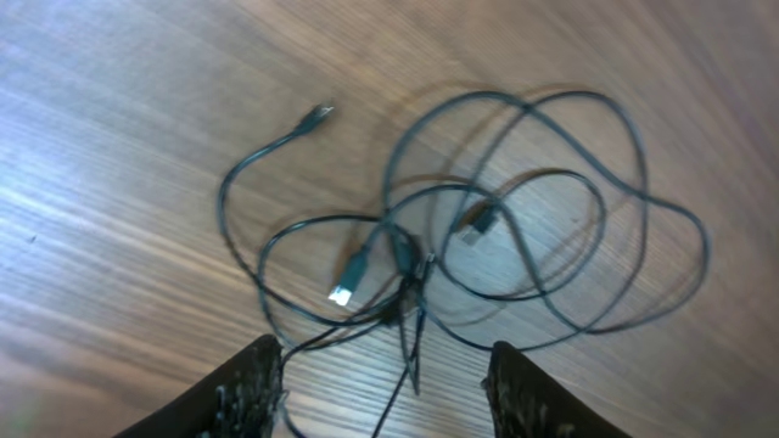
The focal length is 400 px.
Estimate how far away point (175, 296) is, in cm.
25.6
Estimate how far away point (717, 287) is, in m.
0.401
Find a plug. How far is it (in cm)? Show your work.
Location: (480, 218)
Opposite edges: (461, 238), (493, 205)
Apparent span = √((493 - 461)² + (238 - 205)²) = 46 px
Actual span ≈ 3.4 cm
Depth = focal length · actual span / apparent span = 400 · 3.4 / 46 = 29.6 cm
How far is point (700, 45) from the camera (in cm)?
28.3
